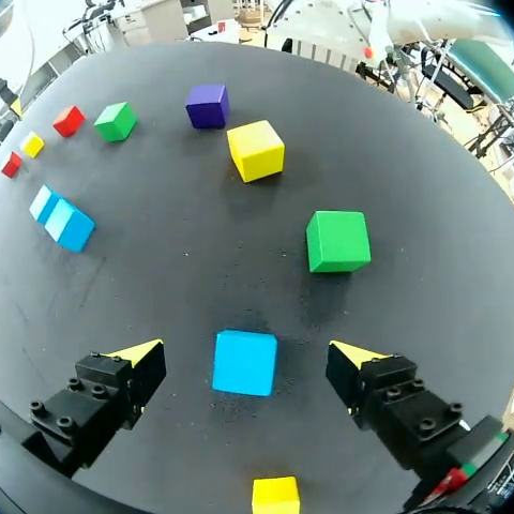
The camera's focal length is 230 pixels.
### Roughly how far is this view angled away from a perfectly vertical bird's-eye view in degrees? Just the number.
14

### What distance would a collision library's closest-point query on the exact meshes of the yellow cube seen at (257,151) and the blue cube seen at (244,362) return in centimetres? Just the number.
10.0

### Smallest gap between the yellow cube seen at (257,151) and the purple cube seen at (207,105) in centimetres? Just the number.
3.7

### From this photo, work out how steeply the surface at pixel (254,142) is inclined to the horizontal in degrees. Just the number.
2

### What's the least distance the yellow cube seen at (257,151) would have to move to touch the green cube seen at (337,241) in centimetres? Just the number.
4.8

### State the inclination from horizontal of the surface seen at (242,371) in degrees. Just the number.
2

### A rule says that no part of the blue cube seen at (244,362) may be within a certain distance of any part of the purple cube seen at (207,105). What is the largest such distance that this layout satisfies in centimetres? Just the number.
16.5

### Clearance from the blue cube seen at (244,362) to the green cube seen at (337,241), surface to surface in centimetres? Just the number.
4.5

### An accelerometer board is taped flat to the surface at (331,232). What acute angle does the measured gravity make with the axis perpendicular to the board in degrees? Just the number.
1

